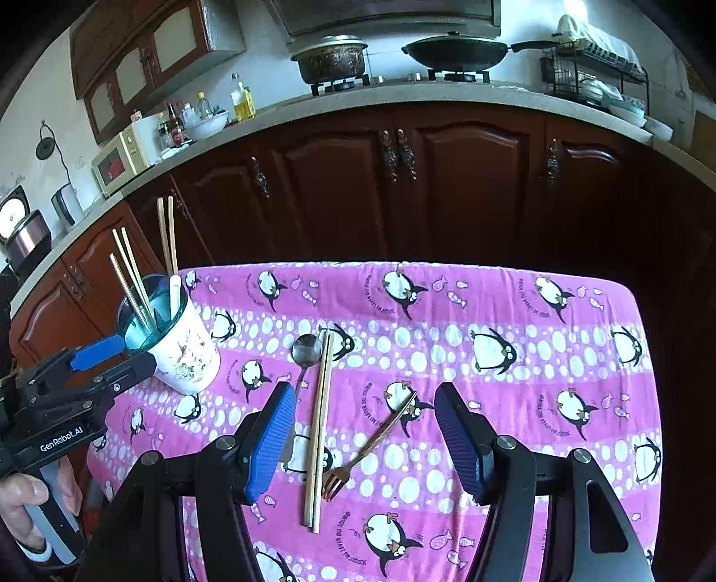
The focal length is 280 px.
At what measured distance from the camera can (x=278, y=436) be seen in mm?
94

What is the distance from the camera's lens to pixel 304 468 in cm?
24.0

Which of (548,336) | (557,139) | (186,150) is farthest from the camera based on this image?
(186,150)

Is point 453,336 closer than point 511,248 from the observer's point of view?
Yes

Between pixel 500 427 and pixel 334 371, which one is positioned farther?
pixel 334 371

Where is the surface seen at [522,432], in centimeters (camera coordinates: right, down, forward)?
(15.7, 11.1, 22.0)

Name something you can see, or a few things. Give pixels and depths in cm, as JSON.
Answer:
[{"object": "utensil holder", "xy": [186, 353], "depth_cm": 28.3}, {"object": "small copper-coloured fork", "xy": [372, 443], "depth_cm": 24.4}, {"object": "pink penguin-print cloth", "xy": [448, 349], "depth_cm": 29.8}]

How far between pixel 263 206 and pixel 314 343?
2.181ft

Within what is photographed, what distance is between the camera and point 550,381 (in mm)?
243

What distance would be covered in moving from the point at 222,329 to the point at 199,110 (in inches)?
46.82

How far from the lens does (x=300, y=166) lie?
2.244ft

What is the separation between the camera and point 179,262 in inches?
42.09

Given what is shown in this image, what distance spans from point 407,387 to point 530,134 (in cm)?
67.3

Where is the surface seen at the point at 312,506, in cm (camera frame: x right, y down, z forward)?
(-4.4, 17.1, 20.7)

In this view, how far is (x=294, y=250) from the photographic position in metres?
0.916

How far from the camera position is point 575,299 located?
0.263 metres

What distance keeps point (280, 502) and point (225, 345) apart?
0.245m

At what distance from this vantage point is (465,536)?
0.549 feet
